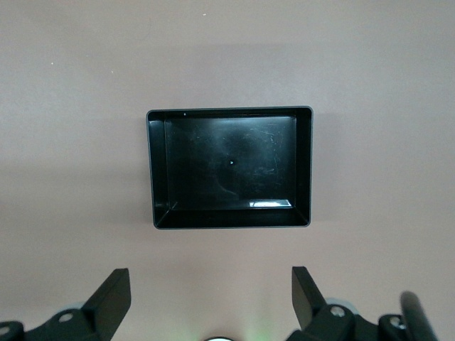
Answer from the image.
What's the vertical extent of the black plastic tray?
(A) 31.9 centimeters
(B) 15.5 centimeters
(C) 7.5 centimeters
(C) 7.5 centimeters

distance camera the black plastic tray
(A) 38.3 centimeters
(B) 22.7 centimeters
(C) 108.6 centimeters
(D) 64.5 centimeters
(D) 64.5 centimeters

